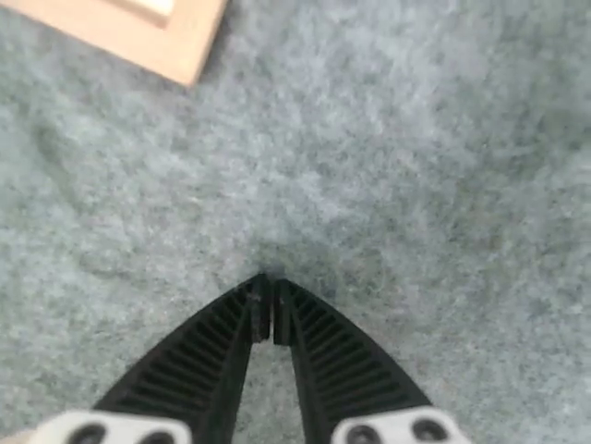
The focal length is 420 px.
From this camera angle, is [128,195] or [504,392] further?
[504,392]

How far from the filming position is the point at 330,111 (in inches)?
4.21

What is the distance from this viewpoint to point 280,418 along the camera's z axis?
13.0cm

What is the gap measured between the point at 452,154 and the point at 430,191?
0.011m

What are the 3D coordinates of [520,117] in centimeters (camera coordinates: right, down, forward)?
(5.7, -2.8, 11.1)

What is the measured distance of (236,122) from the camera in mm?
106

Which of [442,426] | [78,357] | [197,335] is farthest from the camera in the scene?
[78,357]

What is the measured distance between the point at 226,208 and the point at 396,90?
0.054 meters

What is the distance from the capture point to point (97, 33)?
0.291ft

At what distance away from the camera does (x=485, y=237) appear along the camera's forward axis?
0.119 metres

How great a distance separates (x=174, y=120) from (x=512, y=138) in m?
0.088

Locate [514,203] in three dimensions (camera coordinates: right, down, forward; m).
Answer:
(0.059, -0.005, 0.117)

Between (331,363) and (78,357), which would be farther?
(78,357)

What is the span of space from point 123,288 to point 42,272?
21 mm

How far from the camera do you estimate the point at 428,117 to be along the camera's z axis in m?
0.109

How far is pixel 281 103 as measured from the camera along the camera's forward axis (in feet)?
0.345

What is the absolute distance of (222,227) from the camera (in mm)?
113

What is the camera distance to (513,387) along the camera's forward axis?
13.6 centimetres

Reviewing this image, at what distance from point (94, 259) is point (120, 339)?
25 mm

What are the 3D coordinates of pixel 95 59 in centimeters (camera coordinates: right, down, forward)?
(-5.0, -3.9, 9.9)

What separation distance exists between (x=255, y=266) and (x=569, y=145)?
92 mm

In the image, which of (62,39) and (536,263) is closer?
(62,39)

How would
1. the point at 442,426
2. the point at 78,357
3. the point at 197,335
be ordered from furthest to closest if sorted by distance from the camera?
the point at 78,357
the point at 197,335
the point at 442,426
